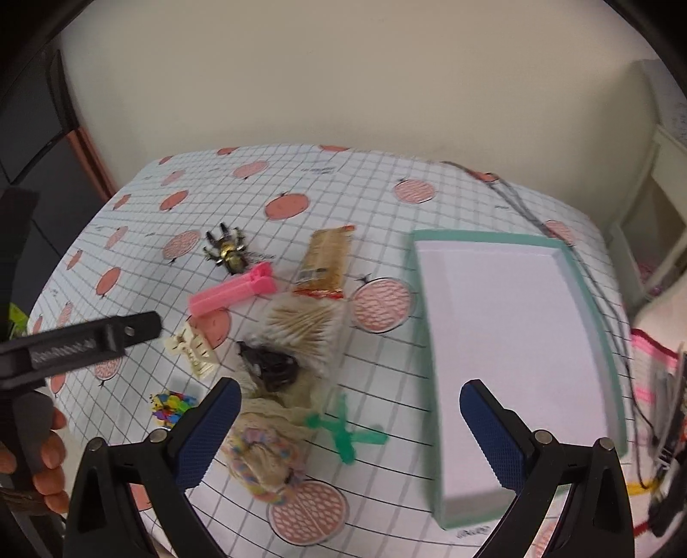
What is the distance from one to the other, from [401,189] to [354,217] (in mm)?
100

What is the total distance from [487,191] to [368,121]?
0.271 metres

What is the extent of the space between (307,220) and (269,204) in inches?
3.33

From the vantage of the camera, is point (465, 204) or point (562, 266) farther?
point (465, 204)

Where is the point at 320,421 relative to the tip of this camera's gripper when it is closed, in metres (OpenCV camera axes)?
(-0.022, 0.057, 0.064)

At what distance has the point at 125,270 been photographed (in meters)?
0.337

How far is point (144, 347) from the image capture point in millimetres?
255

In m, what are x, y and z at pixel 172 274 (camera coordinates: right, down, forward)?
(-0.251, -0.041, 0.317)

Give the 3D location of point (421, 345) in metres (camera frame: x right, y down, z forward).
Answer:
(0.070, 0.041, 0.242)

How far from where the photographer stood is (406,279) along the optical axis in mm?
285

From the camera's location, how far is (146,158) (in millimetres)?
690

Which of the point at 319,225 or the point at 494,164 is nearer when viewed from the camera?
the point at 319,225

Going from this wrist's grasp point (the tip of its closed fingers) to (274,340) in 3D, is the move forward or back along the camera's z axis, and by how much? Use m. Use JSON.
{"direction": "forward", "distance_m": 0.084}

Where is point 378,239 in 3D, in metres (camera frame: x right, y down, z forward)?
(0.038, -0.079, 0.320)

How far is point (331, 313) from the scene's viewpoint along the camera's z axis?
24.1cm

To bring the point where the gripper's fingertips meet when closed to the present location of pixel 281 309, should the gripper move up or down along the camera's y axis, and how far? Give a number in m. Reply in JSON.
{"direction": "up", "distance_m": 0.030}

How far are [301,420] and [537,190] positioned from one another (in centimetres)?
58.0

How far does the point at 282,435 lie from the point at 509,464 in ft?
0.532

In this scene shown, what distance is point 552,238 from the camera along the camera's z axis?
27.1 centimetres

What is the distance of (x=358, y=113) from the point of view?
430 millimetres

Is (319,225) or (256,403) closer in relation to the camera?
(256,403)

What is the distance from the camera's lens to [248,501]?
0.169 m

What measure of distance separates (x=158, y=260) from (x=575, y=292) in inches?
23.71

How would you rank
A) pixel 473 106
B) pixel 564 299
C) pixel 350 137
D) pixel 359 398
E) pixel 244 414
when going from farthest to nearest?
pixel 350 137 > pixel 473 106 > pixel 564 299 > pixel 359 398 > pixel 244 414

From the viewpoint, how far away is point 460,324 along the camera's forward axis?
9.73 inches

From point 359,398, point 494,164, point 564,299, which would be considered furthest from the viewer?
point 494,164

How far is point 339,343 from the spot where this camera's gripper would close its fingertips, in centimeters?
10.5
